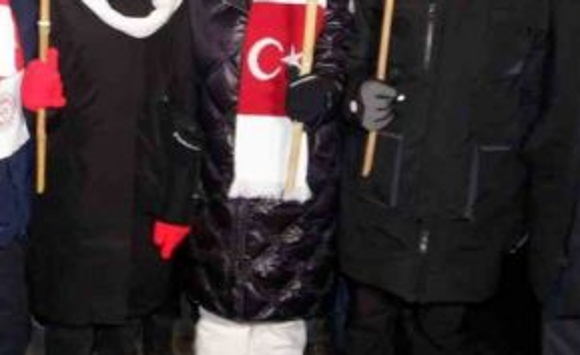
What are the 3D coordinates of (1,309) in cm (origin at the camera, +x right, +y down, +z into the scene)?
(-116, 54, 392)

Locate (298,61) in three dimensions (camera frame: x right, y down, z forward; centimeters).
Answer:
(3, -44, 380)

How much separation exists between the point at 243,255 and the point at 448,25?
1164 millimetres

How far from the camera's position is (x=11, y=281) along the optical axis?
3902mm

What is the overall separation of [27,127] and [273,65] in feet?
3.26

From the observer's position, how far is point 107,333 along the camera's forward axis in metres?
4.34

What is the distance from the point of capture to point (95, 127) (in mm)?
3759

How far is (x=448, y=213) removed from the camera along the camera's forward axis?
154 inches

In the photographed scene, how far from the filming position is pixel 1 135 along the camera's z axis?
3.56 meters

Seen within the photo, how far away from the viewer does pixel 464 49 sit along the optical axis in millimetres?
3719

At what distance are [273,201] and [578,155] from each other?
1095mm

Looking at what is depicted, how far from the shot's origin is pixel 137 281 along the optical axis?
4.05 m

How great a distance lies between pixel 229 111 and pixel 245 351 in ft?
3.27

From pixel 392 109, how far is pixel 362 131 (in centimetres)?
24

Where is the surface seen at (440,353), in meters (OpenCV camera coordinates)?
(0.60, 0.71, 4.27)

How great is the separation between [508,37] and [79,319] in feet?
6.51

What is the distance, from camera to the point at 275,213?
3910 mm

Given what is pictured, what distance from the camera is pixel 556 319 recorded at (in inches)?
153
